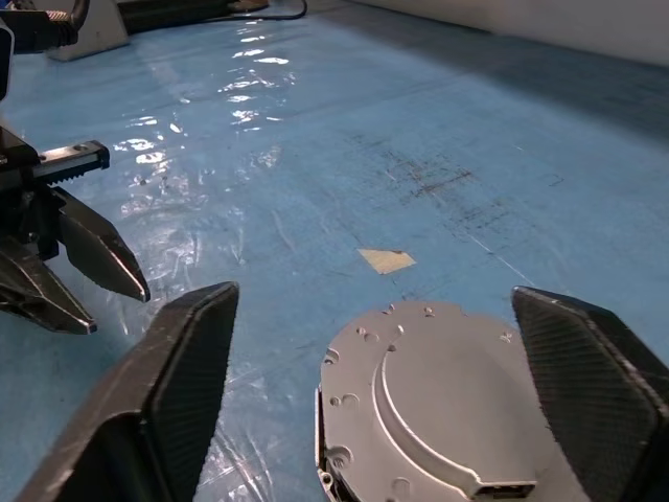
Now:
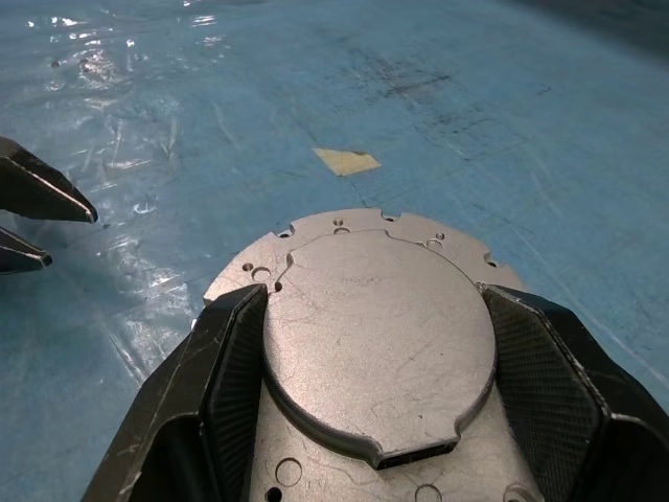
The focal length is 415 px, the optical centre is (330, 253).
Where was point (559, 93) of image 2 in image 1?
[572, 183]
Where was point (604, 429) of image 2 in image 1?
on the gripper
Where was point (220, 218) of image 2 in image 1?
[285, 316]
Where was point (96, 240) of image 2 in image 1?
hidden
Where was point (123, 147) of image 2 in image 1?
[202, 256]
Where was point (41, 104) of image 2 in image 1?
[135, 219]
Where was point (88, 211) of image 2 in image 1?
moved
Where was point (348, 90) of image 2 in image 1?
[384, 192]
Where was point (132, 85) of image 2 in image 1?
[205, 198]
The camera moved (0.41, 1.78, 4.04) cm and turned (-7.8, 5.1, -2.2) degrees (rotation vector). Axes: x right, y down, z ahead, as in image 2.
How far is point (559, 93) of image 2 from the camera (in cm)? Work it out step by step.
Match in image 1: (572, 183)
Lens distortion: small
Corrected for the turn = (572, 183) rotated by (7.8, -5.1, 2.2) degrees = (535, 137)
Parallax in y = 137 - 93 = 44 px
Pixels from centre = 137 - 253 = -116 px
Depth = (focal length × move down - pixels from centre × move ahead) / parallax = (415 × 1.78 - (-116) × 4.04) / 44 = (738.7 - (-468.64)) / 44 = 1207.34 / 44 = 27.4 cm
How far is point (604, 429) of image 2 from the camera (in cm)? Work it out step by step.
Match in image 1: it moves with the camera, so can't triangulate
Estimated depth ≈ 6.0 cm
